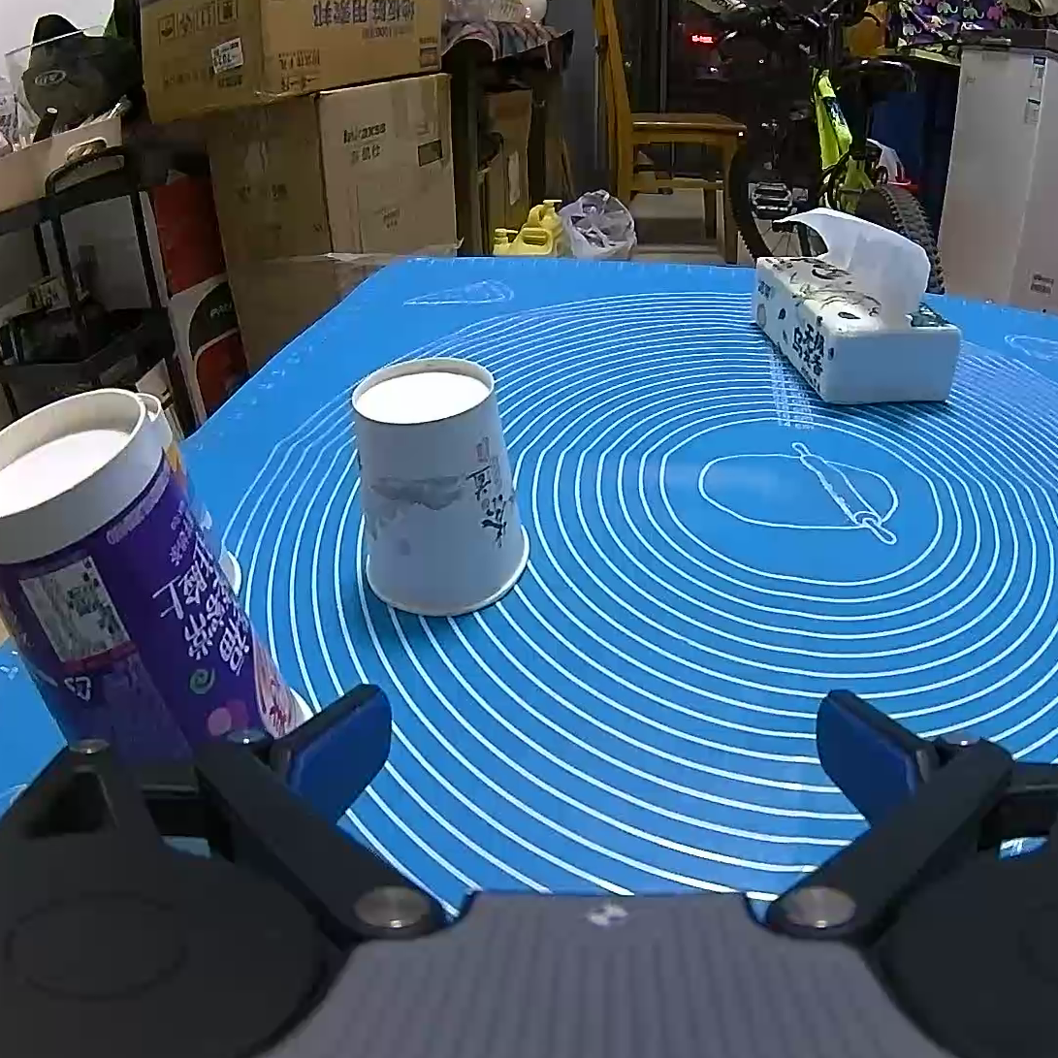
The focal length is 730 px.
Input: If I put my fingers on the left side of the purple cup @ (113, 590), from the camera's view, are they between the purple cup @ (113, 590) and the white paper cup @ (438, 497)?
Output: no
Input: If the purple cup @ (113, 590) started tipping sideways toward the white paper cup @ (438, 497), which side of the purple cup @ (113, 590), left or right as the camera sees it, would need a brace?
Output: right
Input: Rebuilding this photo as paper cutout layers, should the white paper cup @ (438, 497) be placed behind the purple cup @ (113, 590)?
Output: yes
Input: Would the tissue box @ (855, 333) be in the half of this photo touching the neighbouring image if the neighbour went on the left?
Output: no
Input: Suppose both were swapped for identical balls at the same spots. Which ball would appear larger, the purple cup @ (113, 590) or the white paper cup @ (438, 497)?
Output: the purple cup
